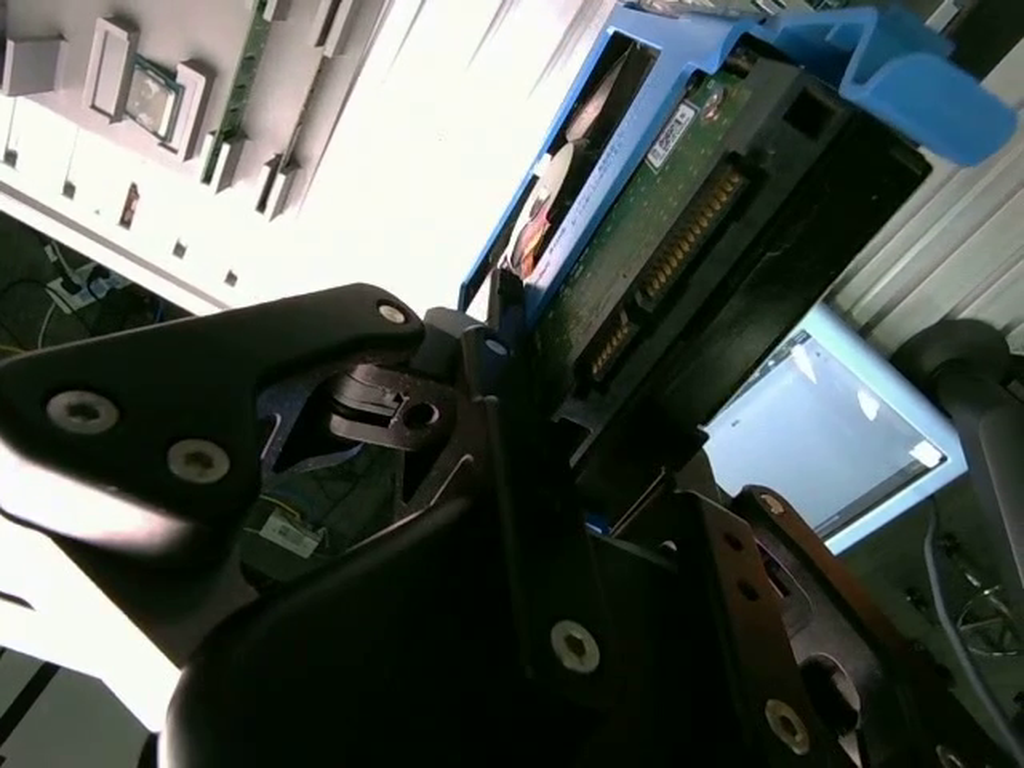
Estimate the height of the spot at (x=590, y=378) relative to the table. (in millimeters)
roughly 317 millimeters
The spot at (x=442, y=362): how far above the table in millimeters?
roughly 313 millimeters
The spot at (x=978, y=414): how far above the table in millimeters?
roughly 63 millimeters
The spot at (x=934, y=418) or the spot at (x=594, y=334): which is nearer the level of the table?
the spot at (x=934, y=418)
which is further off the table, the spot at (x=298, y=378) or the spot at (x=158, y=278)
the spot at (x=298, y=378)
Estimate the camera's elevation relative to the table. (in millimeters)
roughly 416 millimeters
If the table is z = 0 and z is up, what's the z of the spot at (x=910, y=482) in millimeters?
roughly 38 millimeters
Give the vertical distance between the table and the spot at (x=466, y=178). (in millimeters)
roughly 0 millimeters
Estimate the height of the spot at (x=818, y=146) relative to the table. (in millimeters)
roughly 320 millimeters
